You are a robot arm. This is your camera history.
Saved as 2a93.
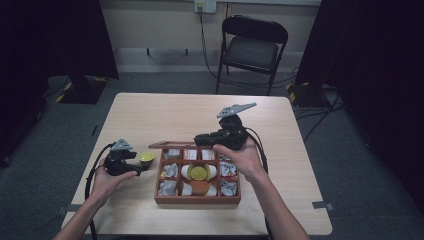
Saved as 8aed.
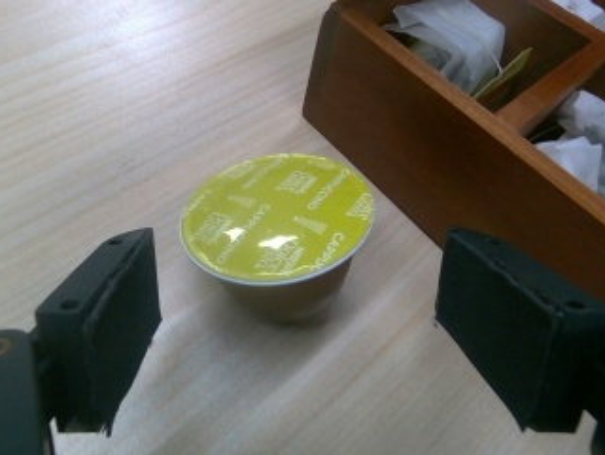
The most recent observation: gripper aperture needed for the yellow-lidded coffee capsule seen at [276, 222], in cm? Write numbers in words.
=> Five centimetres
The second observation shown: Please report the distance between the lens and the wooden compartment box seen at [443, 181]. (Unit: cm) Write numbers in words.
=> Thirteen centimetres
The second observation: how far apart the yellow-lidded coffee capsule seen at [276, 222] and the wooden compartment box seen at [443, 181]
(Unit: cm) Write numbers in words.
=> Six centimetres
